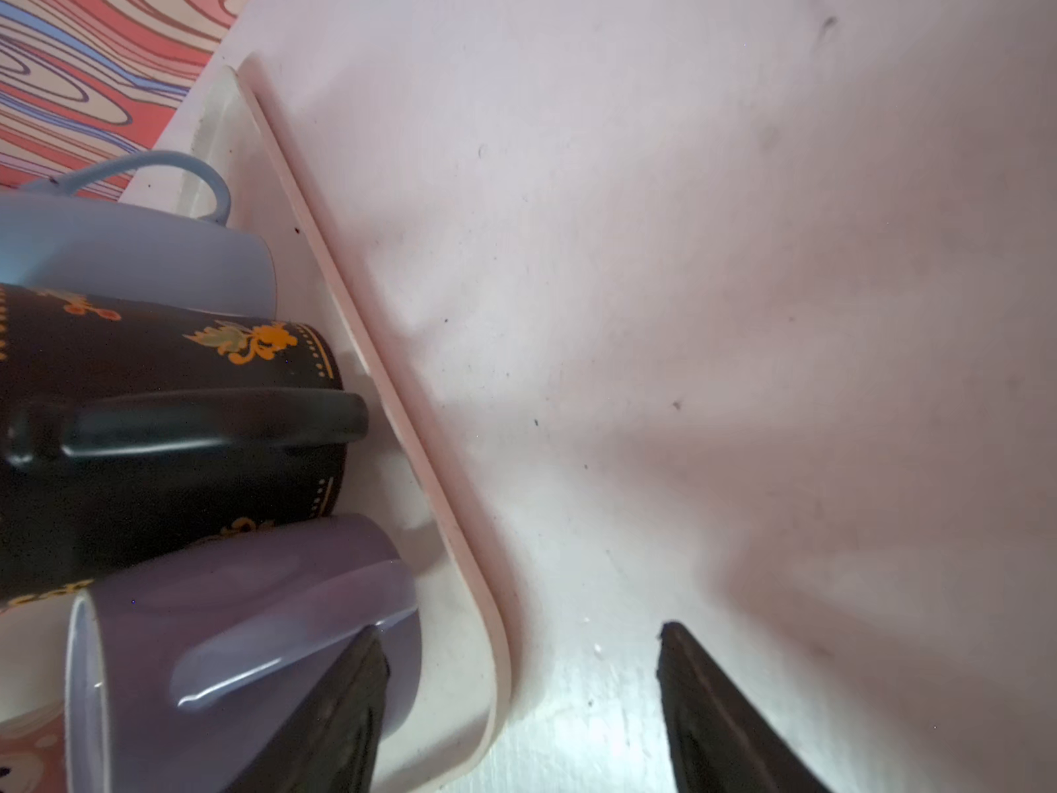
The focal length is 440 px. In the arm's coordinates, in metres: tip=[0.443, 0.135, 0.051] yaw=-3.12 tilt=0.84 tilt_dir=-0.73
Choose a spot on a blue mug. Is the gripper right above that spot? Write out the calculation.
Blue mug: pixel (65, 243)
Spot straight below the gripper: (597, 593)
Offset right in the image: about -0.205 m
Offset up in the image: about 0.118 m
Image right, in the arm's axes = (cos(yaw), sin(yaw)) = (cos(-3.12), sin(-3.12)) = (-1.000, -0.022)
Image up, in the arm's axes = (-sin(yaw), cos(yaw)) = (0.022, -1.000)
Move = offset right * image right + offset up * image up = -0.205 * (-1.000, -0.022) + 0.118 * (0.022, -1.000) = (0.208, -0.113) m
New position = tip + move = (0.443, 0.135) + (0.208, -0.113) = (0.651, 0.022) m
Distance to move = sqrt(0.208^2 + (-0.113)^2) = 0.237 m
Lined up (within 0.02 m)? 0.237 >= 0.02, so no
